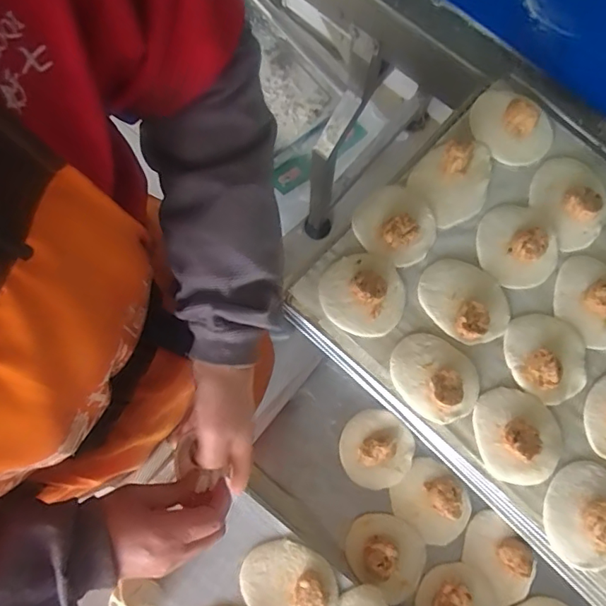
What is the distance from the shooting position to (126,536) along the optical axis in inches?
15.25

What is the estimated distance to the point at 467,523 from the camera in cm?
60.9

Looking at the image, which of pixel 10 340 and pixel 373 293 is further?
pixel 373 293

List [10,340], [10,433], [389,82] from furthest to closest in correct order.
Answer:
[389,82] > [10,433] > [10,340]

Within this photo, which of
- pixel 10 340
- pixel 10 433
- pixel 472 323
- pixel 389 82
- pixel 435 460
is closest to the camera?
pixel 10 340

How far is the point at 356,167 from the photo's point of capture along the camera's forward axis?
4.598 feet

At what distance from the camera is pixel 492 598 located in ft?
1.954

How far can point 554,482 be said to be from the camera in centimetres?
56.4

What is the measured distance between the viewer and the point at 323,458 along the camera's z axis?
2.103 ft

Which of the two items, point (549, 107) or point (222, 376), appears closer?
point (222, 376)

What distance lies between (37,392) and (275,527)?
390mm

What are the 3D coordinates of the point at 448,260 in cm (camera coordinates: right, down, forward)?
(17.5, -5.2, 61.7)

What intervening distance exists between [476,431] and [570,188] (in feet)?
1.031

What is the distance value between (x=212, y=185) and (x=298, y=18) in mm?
1461

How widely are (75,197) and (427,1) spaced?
27.15 inches

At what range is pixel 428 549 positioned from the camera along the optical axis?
618 mm

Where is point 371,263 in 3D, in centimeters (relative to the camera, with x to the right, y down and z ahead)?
(8.2, -4.7, 61.8)

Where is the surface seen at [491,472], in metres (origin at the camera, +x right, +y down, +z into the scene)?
(0.209, 0.188, 0.568)

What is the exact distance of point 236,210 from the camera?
0.382 meters

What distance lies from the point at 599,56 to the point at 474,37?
167 mm

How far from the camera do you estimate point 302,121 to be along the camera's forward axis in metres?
1.544

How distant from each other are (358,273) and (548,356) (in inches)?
9.00
